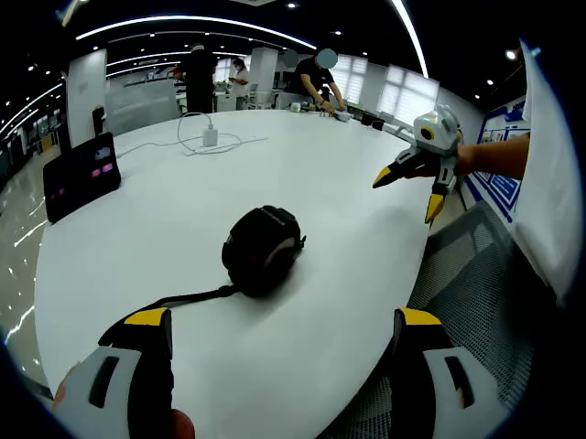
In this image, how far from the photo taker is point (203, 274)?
0.699 feet

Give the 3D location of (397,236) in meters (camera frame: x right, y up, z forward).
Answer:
(0.209, -0.025, 0.330)

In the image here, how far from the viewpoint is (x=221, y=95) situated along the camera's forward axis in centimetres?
257.5

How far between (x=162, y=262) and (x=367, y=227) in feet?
1.101

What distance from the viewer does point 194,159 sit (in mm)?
446

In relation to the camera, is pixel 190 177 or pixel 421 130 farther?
pixel 190 177

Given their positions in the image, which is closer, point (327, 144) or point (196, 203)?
point (196, 203)

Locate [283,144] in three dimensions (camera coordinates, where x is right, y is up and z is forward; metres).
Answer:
(-0.017, 0.267, 0.620)

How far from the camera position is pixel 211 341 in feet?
0.508

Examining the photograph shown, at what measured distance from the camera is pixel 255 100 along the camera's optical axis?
4444mm

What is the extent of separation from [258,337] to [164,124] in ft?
3.373

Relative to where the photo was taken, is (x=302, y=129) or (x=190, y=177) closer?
(x=190, y=177)

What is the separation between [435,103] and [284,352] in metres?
5.584

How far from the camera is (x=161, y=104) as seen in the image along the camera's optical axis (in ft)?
2.549

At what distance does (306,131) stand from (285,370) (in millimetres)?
892

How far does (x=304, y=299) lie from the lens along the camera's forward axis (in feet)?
0.695

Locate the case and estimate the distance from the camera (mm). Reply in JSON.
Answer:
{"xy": [263, 248], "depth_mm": 166}

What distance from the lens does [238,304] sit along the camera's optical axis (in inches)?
7.64
